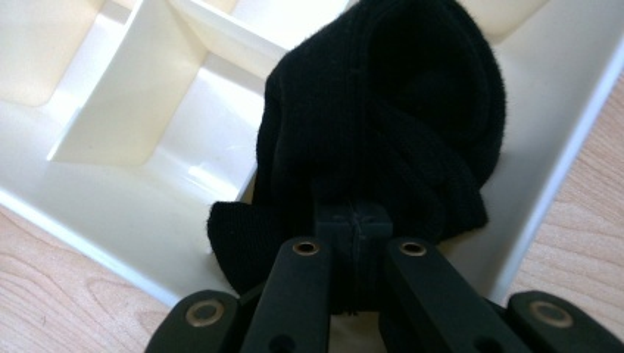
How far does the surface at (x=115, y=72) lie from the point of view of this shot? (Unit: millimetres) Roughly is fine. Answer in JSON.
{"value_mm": 100}

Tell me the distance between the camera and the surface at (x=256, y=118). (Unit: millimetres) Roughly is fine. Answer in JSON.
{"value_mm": 141}

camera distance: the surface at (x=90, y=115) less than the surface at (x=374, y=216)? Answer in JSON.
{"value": false}

